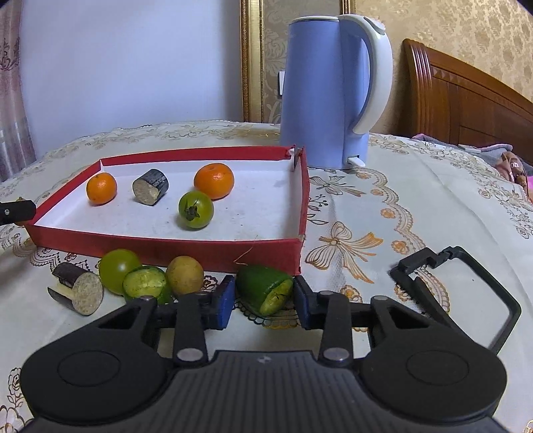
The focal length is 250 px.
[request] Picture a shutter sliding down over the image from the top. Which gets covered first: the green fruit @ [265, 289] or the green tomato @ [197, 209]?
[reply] the green tomato
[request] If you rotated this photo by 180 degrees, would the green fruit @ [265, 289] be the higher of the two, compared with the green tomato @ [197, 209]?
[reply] yes
